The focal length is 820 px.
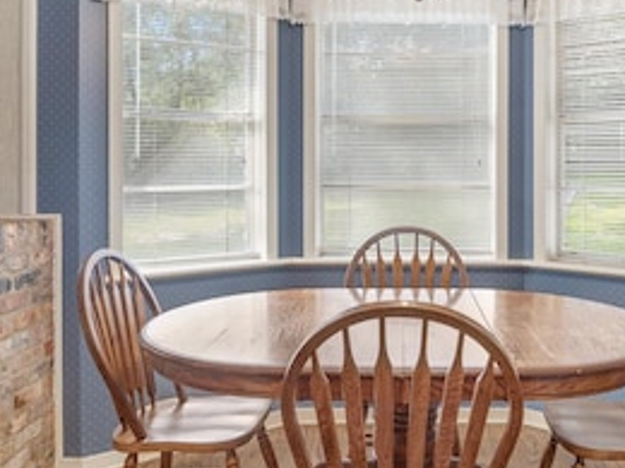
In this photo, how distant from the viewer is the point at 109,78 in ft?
11.1

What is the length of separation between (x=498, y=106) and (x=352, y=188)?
2.67 ft

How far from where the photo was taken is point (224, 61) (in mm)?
3804

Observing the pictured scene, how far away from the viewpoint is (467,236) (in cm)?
395

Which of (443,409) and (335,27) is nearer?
(443,409)

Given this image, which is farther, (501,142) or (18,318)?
(501,142)

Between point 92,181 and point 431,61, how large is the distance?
165cm

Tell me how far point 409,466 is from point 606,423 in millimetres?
933

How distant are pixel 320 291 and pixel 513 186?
141cm

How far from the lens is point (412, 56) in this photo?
12.7 feet

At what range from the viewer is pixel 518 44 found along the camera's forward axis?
379cm

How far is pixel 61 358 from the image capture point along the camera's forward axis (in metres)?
3.38

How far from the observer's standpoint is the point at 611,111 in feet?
11.6

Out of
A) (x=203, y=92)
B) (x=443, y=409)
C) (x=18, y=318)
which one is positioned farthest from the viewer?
(x=203, y=92)

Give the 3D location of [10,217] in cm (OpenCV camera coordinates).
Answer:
(-114, -7, 329)

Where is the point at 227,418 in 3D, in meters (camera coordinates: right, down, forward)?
(-0.24, 0.54, 2.53)

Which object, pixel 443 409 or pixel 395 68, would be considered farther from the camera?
pixel 395 68

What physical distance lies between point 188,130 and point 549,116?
1.68m

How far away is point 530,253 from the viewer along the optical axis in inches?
151

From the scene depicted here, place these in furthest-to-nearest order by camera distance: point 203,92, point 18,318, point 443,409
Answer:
point 203,92 → point 18,318 → point 443,409

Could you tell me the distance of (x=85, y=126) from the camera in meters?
3.34

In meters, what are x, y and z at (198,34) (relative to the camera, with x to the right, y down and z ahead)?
(-0.51, -0.91, 3.71)

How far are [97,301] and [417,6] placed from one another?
81.0 inches
